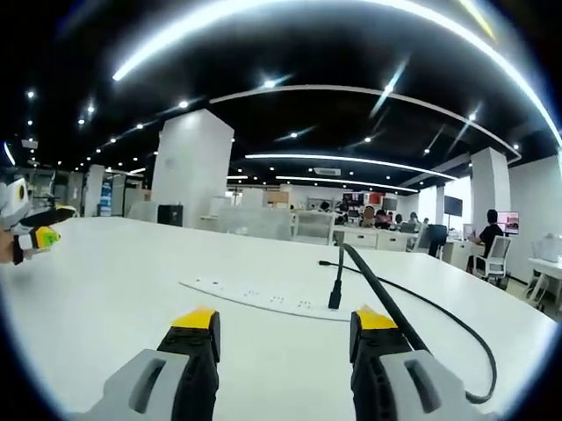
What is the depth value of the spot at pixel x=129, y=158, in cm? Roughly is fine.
About 462 cm.

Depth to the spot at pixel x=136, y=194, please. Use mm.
About 7149 mm.

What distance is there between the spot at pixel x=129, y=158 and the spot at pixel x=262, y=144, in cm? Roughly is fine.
About 488 cm.

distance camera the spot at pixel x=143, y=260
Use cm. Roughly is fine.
About 35 cm.

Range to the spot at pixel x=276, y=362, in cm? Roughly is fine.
About 14 cm.

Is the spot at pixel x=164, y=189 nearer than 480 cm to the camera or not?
Yes.

